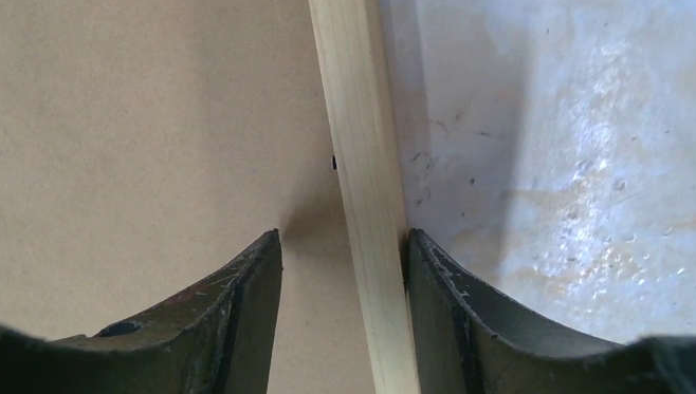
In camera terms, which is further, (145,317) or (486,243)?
(486,243)

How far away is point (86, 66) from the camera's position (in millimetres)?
166

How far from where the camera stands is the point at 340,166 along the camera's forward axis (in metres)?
0.138

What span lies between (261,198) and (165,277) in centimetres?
5.9

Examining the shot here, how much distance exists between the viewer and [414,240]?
0.134m

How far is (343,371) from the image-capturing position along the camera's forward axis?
178 millimetres

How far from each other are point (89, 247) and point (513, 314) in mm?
179

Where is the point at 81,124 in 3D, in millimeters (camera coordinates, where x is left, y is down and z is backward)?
(102, -28, -175)

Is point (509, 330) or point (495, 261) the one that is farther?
point (495, 261)

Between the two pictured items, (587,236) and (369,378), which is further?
(369,378)

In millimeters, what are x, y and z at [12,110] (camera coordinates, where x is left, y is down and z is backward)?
(135, -35, -183)

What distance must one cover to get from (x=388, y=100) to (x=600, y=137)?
0.198 feet

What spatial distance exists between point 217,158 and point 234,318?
88 millimetres

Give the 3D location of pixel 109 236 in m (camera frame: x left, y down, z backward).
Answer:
(0.098, 0.016, -0.189)

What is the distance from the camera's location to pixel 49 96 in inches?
6.91

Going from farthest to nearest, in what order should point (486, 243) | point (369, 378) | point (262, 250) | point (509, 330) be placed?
point (369, 378), point (486, 243), point (262, 250), point (509, 330)

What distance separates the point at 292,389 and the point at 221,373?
4.66 inches

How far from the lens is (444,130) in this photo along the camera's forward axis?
13.7 cm

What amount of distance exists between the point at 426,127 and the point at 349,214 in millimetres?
36

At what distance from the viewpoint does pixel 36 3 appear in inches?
6.43

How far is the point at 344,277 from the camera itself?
0.164 m

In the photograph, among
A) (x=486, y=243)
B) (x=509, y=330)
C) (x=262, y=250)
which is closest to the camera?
(x=509, y=330)

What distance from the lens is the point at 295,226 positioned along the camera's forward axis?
163mm
